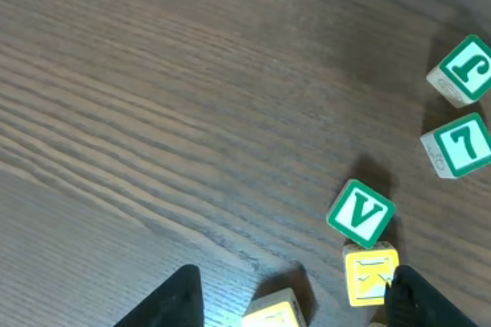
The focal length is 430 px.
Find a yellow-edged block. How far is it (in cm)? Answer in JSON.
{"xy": [371, 264], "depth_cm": 24.5}
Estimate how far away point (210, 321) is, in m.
0.28
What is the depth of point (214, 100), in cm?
28.9
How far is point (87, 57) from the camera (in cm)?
29.7
